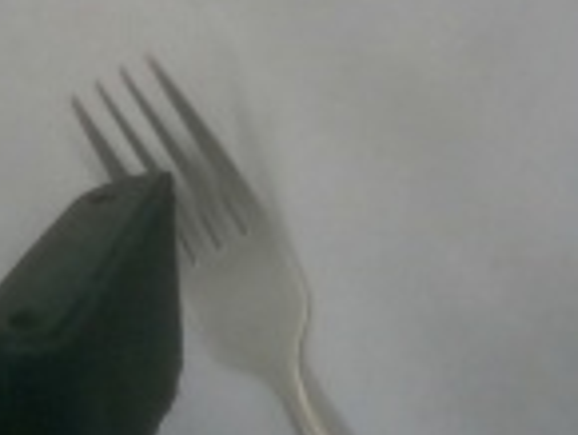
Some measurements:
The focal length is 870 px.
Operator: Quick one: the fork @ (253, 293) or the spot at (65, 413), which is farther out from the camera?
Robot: The fork @ (253, 293).
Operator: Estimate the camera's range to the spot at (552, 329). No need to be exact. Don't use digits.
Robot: Seven inches.
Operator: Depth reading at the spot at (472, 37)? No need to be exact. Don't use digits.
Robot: Seven inches.
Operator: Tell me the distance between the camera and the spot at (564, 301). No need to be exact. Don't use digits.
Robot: Seven inches.
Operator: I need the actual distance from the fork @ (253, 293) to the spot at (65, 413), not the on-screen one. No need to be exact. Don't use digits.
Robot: Four inches.
